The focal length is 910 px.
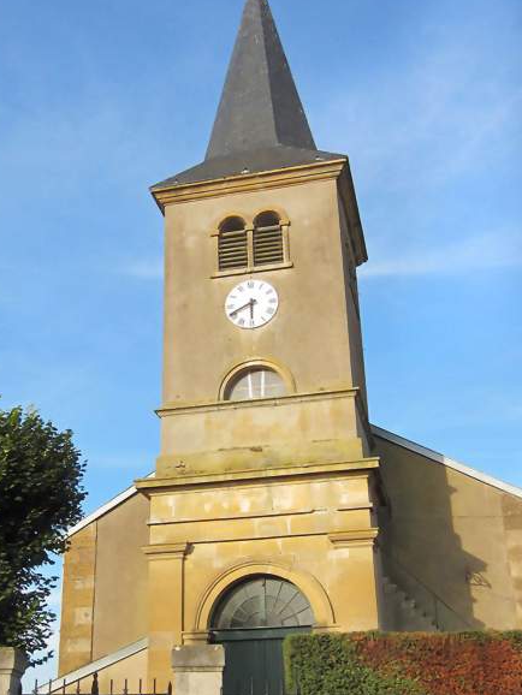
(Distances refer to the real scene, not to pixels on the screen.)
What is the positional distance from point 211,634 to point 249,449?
3.60 meters

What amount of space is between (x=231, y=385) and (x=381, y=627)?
18.5 ft

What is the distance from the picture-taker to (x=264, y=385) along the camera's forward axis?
1868 centimetres

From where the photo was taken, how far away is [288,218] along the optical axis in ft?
65.8

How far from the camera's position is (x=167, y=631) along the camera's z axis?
1629cm

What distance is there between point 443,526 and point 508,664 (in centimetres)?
1002

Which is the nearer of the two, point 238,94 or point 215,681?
point 215,681

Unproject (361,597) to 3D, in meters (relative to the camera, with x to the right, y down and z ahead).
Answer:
(1.75, 4.36, 15.88)

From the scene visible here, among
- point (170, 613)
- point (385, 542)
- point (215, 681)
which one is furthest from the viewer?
point (385, 542)

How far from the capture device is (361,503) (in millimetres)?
16542

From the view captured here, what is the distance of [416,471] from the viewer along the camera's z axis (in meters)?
21.5

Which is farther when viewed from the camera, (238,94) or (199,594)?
(238,94)

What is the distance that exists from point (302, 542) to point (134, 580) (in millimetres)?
5846

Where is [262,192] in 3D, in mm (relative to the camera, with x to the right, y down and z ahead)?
(34, -3442, 20423)

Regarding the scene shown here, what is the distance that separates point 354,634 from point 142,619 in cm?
1025

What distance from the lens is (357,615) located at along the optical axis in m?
15.8

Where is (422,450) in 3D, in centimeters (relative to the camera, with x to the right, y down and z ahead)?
(381, 243, 2159)

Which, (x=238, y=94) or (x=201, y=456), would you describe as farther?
(x=238, y=94)

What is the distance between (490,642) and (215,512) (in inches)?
282

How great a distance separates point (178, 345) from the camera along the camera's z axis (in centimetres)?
1936

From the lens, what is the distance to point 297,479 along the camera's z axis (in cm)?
1700

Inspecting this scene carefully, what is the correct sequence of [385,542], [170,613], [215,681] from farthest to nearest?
[385,542], [170,613], [215,681]

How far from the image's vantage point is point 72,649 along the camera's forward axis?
2010 cm
